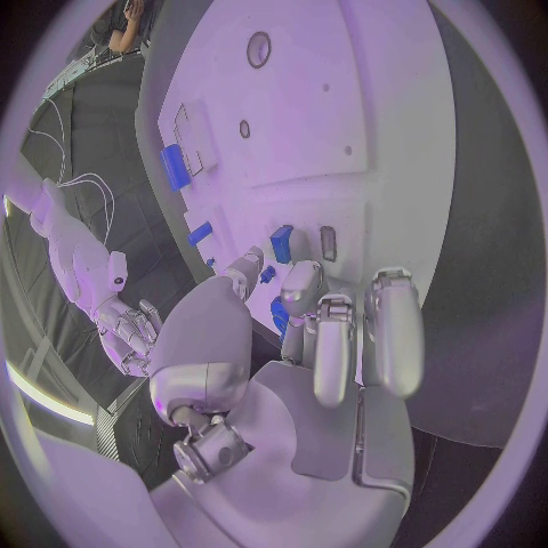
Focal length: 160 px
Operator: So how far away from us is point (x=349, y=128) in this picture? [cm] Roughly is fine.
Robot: Approximately 6 cm.
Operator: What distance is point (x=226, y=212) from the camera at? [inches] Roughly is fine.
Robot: Approximately 8 in.
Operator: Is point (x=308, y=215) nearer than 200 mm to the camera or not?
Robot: Yep.
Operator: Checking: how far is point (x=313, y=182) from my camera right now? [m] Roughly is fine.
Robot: Approximately 0.10 m.
